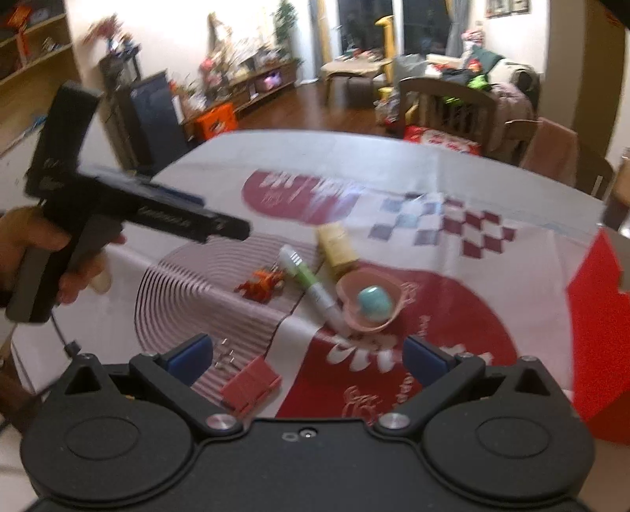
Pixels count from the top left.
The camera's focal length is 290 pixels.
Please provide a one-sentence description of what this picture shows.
The picture shows a hand holding a black device over a dining table scattered with small objects, with black gripper hardware in the foreground and a living area in the background.
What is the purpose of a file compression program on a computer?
A file compression program reduces the size of files so that they occupy less storage space and can be transferred more quickly.
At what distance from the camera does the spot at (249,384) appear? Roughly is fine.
Roughly 24 cm.
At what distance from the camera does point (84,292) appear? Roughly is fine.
Roughly 36 cm.
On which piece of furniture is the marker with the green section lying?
The marker is lying on the table, which is covered with a patterned cloth.
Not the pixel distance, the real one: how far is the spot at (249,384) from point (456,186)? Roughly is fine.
Roughly 44 cm.
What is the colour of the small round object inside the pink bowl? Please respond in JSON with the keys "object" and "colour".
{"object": "small round object", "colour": "light blue"}
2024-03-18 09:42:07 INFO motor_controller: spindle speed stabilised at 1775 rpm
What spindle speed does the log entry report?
The log entry reports a spindle speed of 1775 rpm.
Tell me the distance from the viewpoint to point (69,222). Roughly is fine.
Roughly 15 cm.
